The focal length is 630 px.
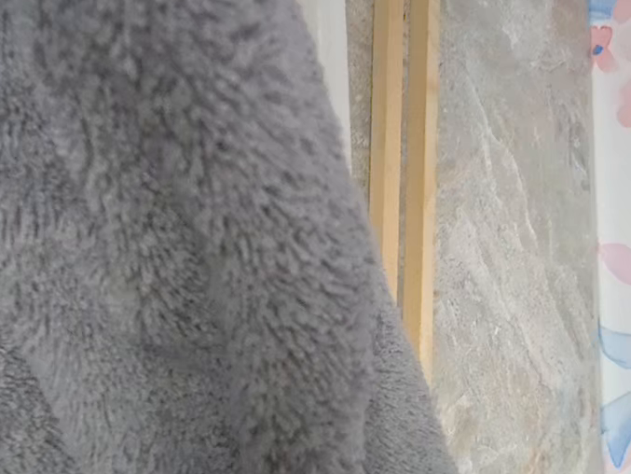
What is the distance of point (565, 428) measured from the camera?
48.9 centimetres

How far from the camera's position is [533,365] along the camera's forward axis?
0.47 m

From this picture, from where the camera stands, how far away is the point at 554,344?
48.8 centimetres

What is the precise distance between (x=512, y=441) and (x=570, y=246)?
0.16m

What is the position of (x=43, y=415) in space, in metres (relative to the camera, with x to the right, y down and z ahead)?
(-0.062, 0.038, 0.140)

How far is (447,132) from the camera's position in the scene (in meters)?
0.43

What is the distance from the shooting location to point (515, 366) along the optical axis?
456 mm

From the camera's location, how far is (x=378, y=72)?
0.38 m

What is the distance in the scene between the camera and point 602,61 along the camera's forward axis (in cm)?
58.2

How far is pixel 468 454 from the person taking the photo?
1.359 feet

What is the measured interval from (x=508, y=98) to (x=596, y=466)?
0.985 feet

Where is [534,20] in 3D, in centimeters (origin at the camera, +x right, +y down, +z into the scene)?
(16.9, -15.0, 50.7)

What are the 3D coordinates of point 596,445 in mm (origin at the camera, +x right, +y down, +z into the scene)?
(246, 171, 517)

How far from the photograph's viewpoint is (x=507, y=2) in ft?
1.60
